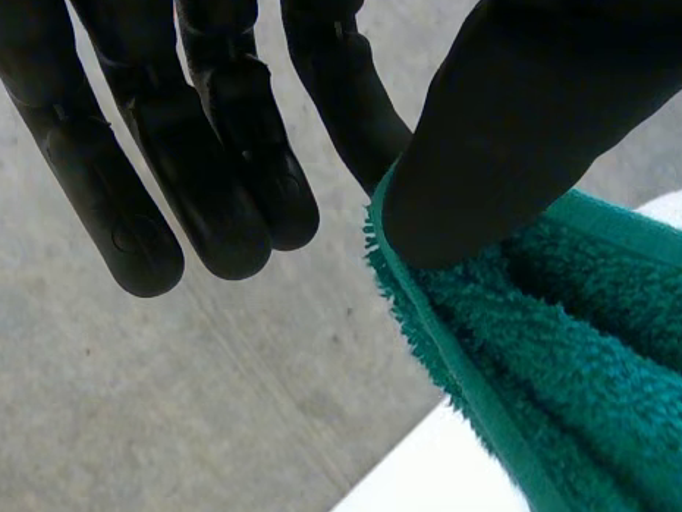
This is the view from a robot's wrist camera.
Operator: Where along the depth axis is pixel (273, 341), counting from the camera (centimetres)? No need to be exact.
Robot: 68cm.
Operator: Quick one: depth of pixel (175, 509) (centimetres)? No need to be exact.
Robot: 60cm.
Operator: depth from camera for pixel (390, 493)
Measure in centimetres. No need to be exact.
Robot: 61cm.
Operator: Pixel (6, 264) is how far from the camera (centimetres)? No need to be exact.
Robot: 58cm.
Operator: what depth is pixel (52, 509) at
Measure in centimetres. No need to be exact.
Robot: 55cm.
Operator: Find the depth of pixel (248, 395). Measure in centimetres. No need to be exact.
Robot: 66cm.
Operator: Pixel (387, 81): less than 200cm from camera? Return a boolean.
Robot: True
